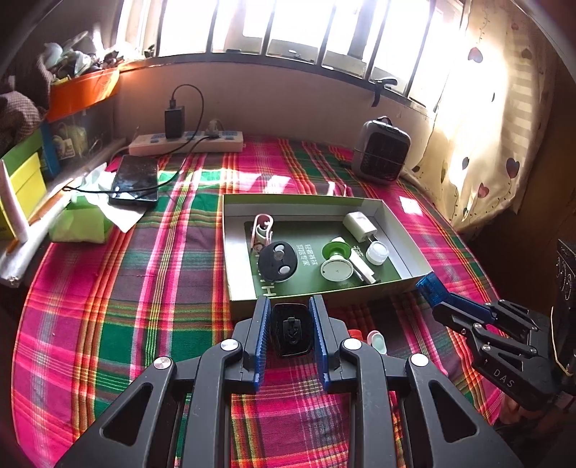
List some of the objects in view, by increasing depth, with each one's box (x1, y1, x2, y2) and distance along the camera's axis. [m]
- black round remote: [258, 241, 298, 282]; 0.222 m
- green white round stand: [320, 241, 354, 282]; 0.224 m
- pink clip: [251, 213, 273, 253]; 0.253 m
- white plastic cap: [366, 241, 389, 266]; 0.263 m
- black smartphone: [109, 155, 158, 207]; 0.266 m
- white power adapter: [343, 212, 377, 242]; 0.290 m
- green cardboard box: [223, 194, 432, 320]; 0.302 m
- black charger: [165, 98, 185, 139]; 0.358 m
- gray portable heater: [351, 116, 411, 183]; 0.403 m
- white power strip: [129, 131, 244, 156]; 0.411 m
- white power adapter: [205, 118, 224, 137]; 0.418 m

